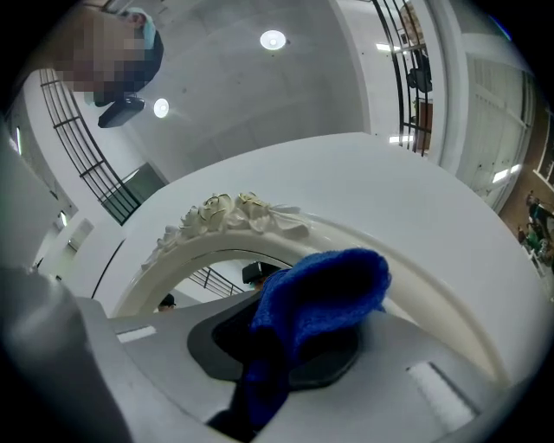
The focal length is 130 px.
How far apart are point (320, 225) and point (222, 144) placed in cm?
453.1

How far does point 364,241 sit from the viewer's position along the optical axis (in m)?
0.09

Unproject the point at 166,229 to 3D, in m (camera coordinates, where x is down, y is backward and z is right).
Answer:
(0.010, -0.193, -0.195)

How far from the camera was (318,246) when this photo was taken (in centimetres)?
10.1

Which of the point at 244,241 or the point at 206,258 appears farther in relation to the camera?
the point at 206,258

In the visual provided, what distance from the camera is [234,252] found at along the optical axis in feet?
0.56

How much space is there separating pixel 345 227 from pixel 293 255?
2.00 inches

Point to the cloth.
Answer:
(318,292)

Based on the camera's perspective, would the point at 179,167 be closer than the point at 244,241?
No

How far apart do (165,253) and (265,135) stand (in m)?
4.01

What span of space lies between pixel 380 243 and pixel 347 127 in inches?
175.13

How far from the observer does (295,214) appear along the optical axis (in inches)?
5.19

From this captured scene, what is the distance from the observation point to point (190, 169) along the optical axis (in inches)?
153.77

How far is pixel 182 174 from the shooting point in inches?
147.51

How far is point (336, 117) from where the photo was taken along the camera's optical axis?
2.78m

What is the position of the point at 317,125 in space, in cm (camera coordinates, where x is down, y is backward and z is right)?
(-270.0, -301.9, 112.0)

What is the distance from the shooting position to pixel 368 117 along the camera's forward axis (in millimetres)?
2318

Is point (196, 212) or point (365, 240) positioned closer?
point (365, 240)
